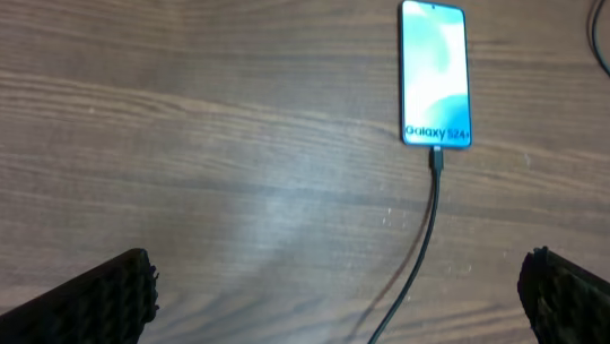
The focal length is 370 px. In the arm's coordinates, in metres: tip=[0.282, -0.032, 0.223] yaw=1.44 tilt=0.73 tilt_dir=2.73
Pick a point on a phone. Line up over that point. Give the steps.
Phone: at (434, 54)
Where the gripper would land: (261, 243)
Gap right in the picture: about 0.164 m
Gap up in the picture: about 0.188 m
Picture right, in the arm's axes = (cos(yaw), sin(yaw)) = (cos(1.44), sin(1.44)) = (0.130, 0.991)
Picture up, in the arm's axes = (-sin(yaw), cos(yaw)) = (-0.991, 0.130)
Move = gap right * picture right + gap up * picture up = 0.164 * (0.130, 0.991) + 0.188 * (-0.991, 0.130) = (-0.165, 0.187) m
Goal = tip + move = (0.282, -0.032) + (-0.165, 0.187) = (0.117, 0.155) m
Distance to move = sqrt((-0.165)^2 + 0.187^2) = 0.249 m
Lined up already (within 0.02 m)? 0.249 >= 0.02, so no
